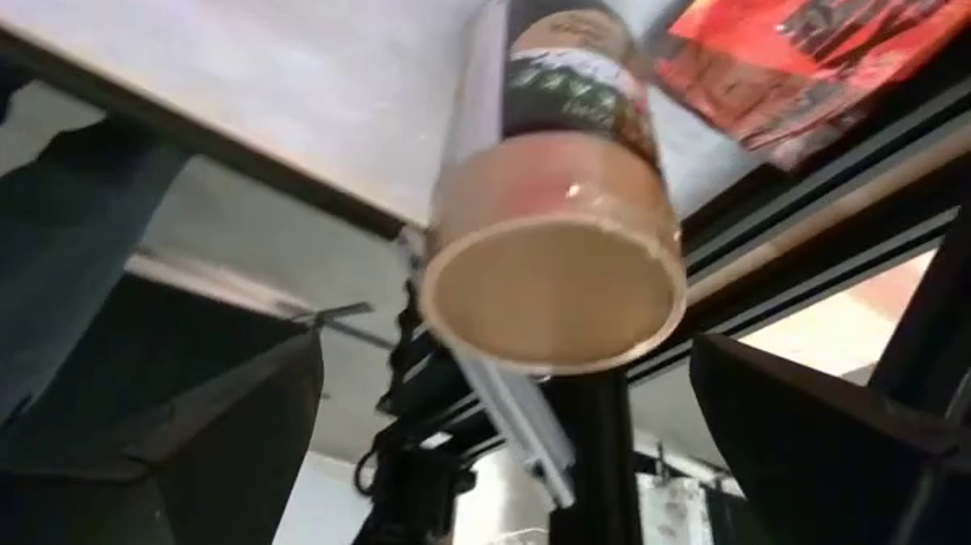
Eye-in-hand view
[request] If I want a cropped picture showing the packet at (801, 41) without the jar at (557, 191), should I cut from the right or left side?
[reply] Left.
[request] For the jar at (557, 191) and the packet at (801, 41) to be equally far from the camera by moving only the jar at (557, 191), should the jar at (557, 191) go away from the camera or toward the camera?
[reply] Away from the camera.
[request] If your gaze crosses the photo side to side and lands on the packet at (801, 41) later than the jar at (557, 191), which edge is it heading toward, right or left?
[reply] Right.
